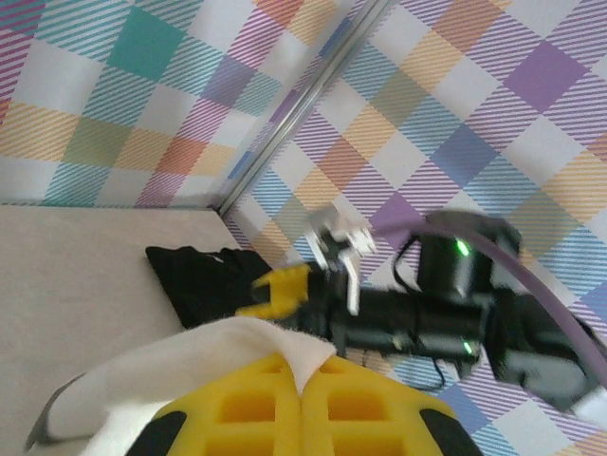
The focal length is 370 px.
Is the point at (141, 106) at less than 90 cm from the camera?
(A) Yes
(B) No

(A) Yes

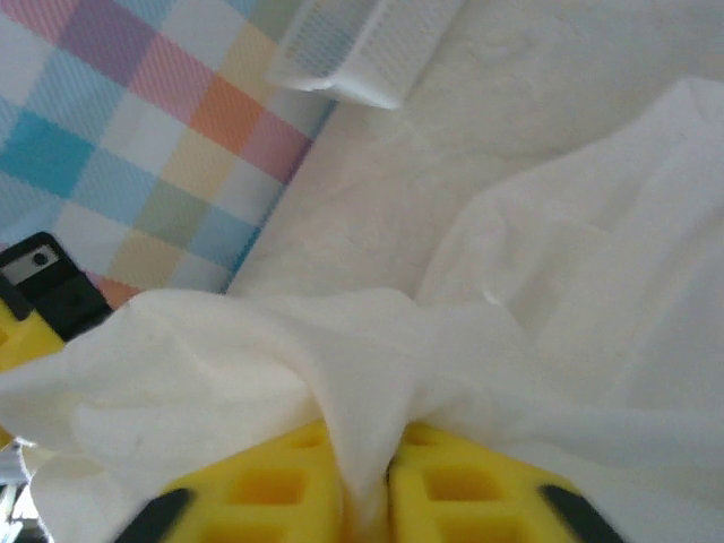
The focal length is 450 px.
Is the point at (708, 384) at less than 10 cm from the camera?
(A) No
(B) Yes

(A) No

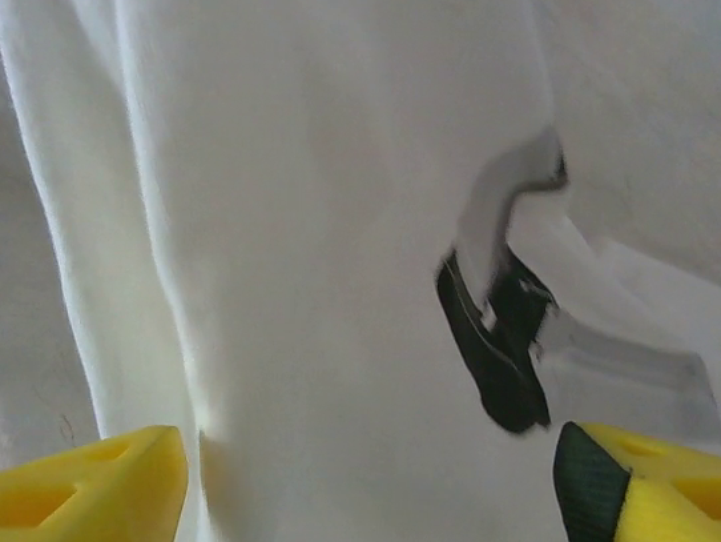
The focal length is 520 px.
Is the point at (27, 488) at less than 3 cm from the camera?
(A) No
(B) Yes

(A) No

